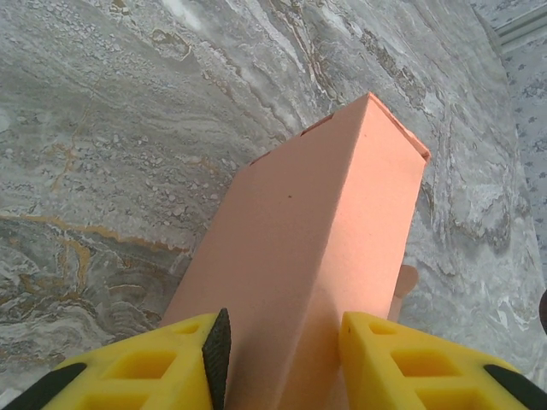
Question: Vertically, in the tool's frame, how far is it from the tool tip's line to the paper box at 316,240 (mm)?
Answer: up: 20 millimetres

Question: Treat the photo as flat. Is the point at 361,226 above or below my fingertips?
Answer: above

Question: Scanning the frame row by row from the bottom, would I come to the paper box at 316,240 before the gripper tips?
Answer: no

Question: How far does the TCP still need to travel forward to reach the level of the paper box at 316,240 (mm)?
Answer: about 16 millimetres

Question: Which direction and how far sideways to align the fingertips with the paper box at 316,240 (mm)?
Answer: right: 10 millimetres

